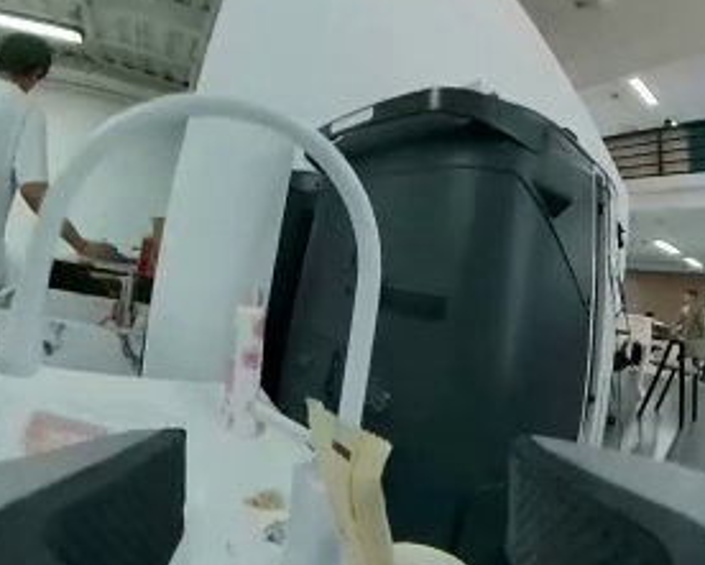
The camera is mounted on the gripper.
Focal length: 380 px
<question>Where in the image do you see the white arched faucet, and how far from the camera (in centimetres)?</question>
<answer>column 310, row 152, 22.7 cm</answer>
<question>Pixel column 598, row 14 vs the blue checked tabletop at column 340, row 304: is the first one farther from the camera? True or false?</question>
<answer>Not found</answer>
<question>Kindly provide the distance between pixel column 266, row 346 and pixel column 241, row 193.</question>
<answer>Roughly 35.0 cm</answer>
